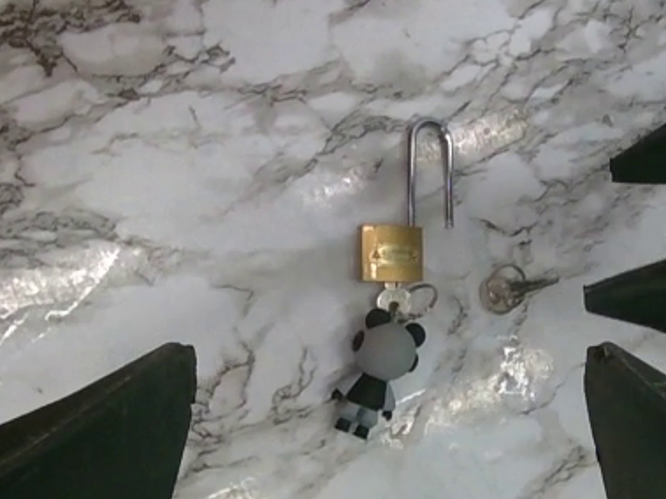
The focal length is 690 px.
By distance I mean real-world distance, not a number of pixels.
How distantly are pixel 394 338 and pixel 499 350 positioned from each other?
0.215 ft

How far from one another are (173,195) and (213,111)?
41 mm

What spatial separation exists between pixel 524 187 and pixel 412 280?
81 millimetres

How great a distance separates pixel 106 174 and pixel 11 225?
4.1cm

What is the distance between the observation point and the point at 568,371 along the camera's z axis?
34.3 cm

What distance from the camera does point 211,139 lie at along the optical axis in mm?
312

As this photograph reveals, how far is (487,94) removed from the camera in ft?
1.124

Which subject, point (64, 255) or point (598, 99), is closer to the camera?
point (64, 255)

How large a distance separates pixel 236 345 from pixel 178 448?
166mm

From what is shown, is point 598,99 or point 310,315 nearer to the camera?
point 310,315

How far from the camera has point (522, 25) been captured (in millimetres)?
349

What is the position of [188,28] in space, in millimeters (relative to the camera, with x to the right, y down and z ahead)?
(-62, -96, 313)

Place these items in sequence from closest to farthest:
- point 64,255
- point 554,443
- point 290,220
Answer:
point 64,255 → point 290,220 → point 554,443

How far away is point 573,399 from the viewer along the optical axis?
1.123 feet

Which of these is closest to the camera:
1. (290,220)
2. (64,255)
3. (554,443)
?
(64,255)

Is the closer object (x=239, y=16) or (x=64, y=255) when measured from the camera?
(x=64, y=255)

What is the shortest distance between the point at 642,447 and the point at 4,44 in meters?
0.287

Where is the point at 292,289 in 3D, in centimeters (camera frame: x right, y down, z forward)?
(-1.7, 1.8, 31.5)

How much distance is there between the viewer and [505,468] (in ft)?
1.088

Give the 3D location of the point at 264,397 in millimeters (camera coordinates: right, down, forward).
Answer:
(-30, 66, 309)

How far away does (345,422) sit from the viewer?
1.003 ft

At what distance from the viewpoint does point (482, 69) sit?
343 mm

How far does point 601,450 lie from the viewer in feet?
0.428
